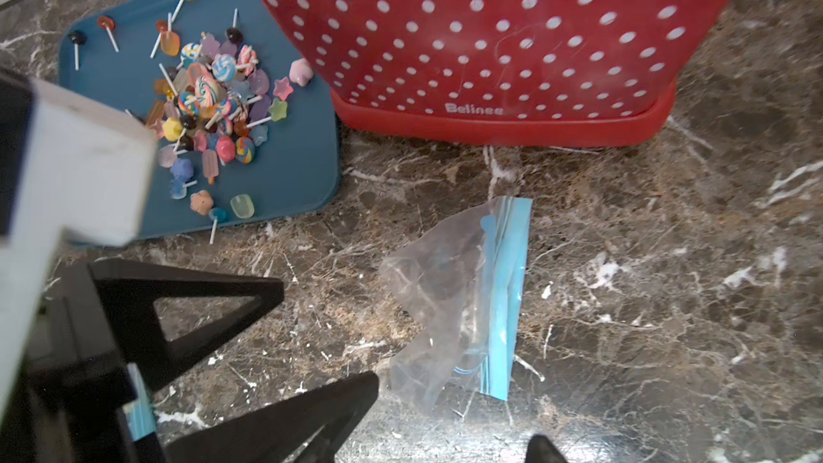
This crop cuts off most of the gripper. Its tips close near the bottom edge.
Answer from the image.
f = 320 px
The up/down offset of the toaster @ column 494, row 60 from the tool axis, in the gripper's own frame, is 0.106 meters up.
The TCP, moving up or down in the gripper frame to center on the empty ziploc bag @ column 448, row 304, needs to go 0.068 meters down.
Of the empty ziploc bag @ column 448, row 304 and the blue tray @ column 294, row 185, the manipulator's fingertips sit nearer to the empty ziploc bag.
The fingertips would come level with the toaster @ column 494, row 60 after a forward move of 0.155 meters.
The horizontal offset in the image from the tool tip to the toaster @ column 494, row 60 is 0.036 meters right.
